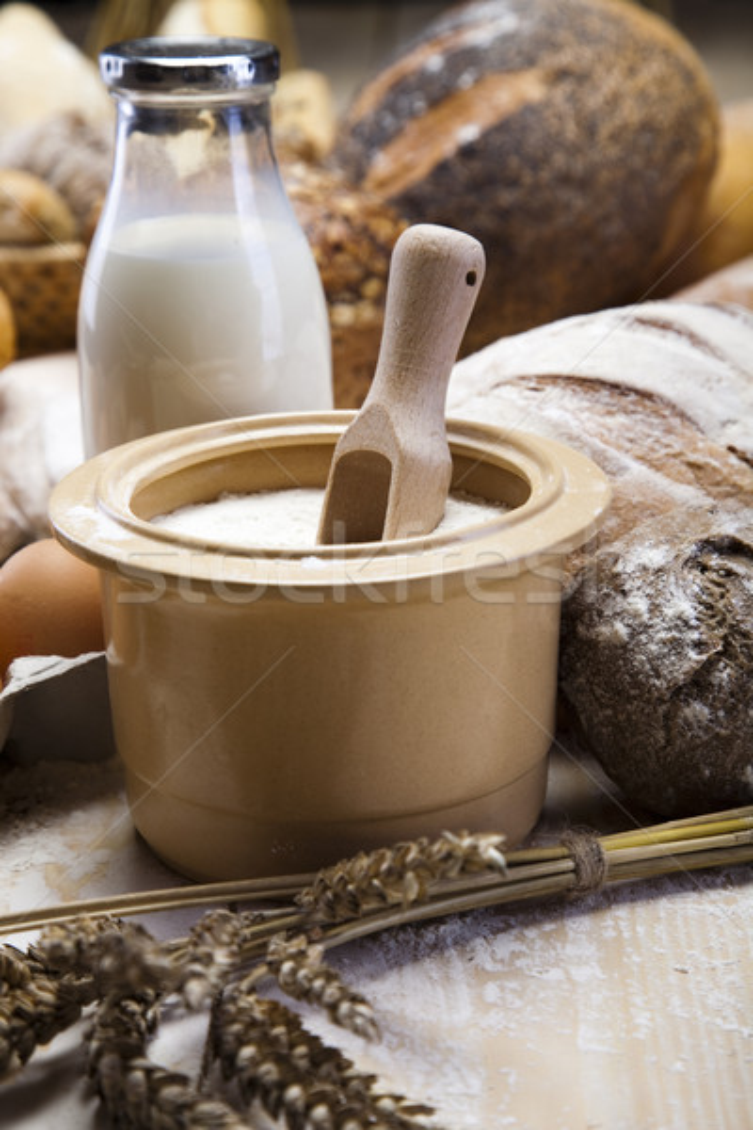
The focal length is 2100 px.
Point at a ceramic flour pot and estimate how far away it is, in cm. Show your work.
Location: (326, 646)
Opposite edges: (108, 654), (556, 643)
Size in the image = √((556 - 108)² + (654 - 643)²) = 448 px
True size ≈ 12.1 cm
Depth = focal length × true size / size in the image = 2100 × 12.1 / 448 = 56.7 cm
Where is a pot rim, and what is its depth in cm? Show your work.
Location: (317, 565)
Opposite edges: (49, 513), (607, 505)
Size in the image = √((607 - 49)² + (513 - 505)²) = 558 px
True size ≈ 15.0 cm
Depth = focal length × true size / size in the image = 2100 × 15.0 / 558 = 56.5 cm
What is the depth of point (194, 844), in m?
0.58
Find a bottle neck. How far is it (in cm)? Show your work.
Location: (192, 159)
Opposite edges: (113, 161), (273, 157)
Size in the image = √((273 - 113)² + (161 - 157)²) = 160 px
True size ≈ 5.3 cm
Depth = focal length × true size / size in the image = 2100 × 5.3 / 160 = 69.6 cm
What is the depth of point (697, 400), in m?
0.66
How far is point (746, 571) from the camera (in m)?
0.61
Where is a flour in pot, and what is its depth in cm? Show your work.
Location: (292, 518)
Opposite edges: (153, 522), (507, 507)
Size in the image = √((507 - 153)² + (522 - 507)²) = 354 px
True size ≈ 10.5 cm
Depth = focal length × true size / size in the image = 2100 × 10.5 / 354 = 62.3 cm
